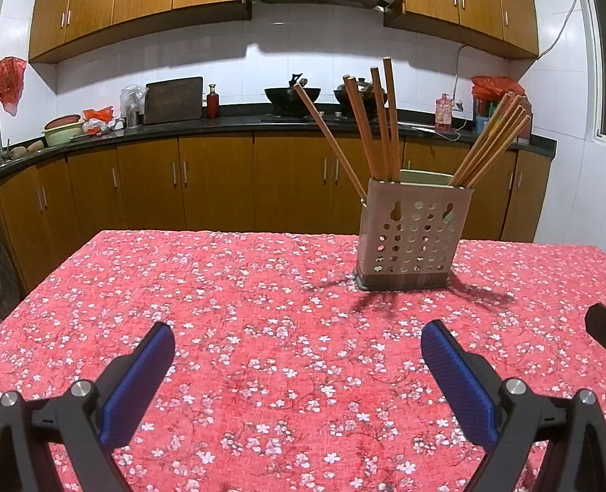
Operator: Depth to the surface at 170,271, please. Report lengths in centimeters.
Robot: 39.8 centimeters
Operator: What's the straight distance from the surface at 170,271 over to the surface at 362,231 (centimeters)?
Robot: 27.1 centimeters
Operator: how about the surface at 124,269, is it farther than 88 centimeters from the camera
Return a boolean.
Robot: false
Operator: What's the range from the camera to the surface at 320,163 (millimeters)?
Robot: 1438 millimeters
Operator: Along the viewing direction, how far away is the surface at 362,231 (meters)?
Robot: 0.371 meters
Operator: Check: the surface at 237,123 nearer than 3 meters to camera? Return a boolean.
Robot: true
